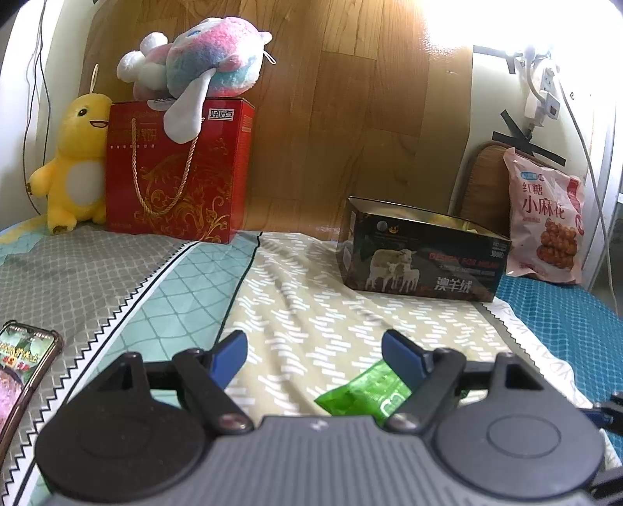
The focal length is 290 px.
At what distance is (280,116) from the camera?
0.416m

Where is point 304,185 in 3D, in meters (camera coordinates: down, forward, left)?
(-0.136, 0.470, 0.024)

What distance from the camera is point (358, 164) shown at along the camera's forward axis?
0.454 metres

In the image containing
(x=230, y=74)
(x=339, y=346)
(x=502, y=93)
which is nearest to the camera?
(x=339, y=346)

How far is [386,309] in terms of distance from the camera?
0.917 ft

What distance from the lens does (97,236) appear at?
0.320 m

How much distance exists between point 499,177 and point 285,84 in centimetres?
41.7

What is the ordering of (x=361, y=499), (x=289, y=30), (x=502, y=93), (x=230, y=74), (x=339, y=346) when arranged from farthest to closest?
(x=502, y=93) > (x=289, y=30) > (x=230, y=74) > (x=339, y=346) > (x=361, y=499)

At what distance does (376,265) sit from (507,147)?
402 mm

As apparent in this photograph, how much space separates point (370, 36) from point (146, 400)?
52.5 centimetres

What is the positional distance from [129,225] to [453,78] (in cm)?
57.6

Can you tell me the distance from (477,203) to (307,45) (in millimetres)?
412

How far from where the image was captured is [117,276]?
9.43 inches

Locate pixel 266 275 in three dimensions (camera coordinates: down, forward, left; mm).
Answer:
(10, 308, 56)

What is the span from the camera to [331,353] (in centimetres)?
20.9

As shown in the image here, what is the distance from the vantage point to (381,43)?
14.24 inches

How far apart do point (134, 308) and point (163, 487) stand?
0.209 m

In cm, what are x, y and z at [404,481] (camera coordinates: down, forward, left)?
(4.0, 4.1, -1.6)

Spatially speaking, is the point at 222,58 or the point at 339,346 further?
the point at 222,58

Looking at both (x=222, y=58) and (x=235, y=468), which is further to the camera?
(x=222, y=58)

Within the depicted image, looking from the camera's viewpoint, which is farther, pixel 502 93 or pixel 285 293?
pixel 502 93

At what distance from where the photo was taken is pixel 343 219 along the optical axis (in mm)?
384

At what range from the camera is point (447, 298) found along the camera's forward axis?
323mm
